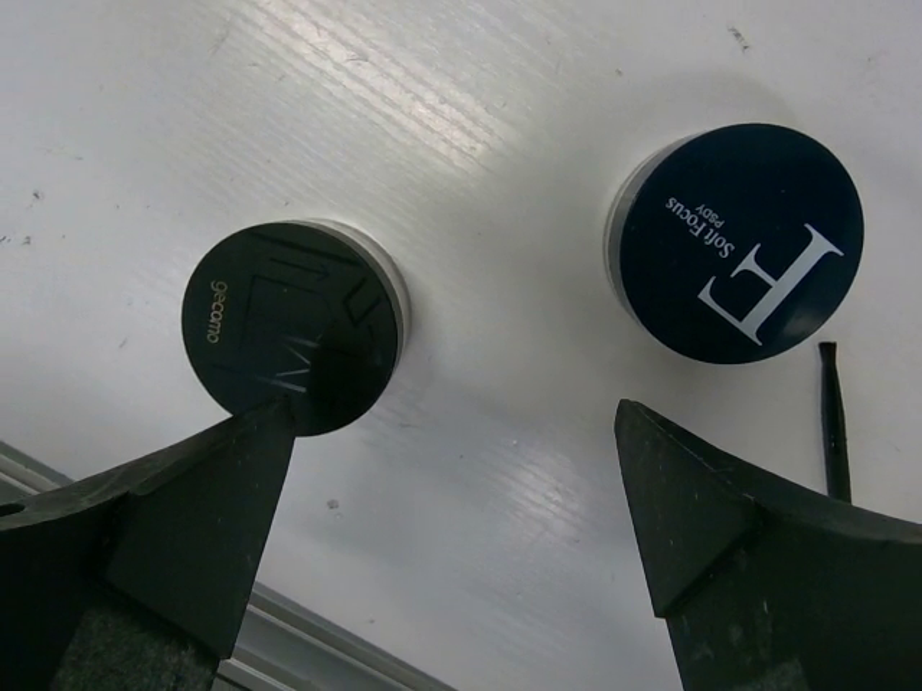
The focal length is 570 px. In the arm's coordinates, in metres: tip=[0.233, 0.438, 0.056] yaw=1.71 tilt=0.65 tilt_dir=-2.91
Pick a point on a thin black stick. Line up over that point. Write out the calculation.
Thin black stick: pixel (833, 411)
Going straight down, the gripper lands at: (464, 374)
Offset right in the image ~ 0.120 m
Offset up in the image ~ -0.010 m
Image right, in the arm's axes = (cos(yaw), sin(yaw)) = (cos(1.71), sin(1.71)) = (-0.139, 0.990)
Image up, in the arm's axes = (-sin(yaw), cos(yaw)) = (-0.990, -0.139)
Move = offset right * image right + offset up * image up = 0.120 * (-0.139, 0.990) + (-0.010) * (-0.990, -0.139) = (-0.007, 0.120) m
Target = tip + move = (0.233, 0.438) + (-0.007, 0.120) = (0.226, 0.558) m
Length of the move = sqrt((-0.007)**2 + 0.120**2) = 0.120 m
Already lined up (within 0.02 m)? 0.120 >= 0.02, so no
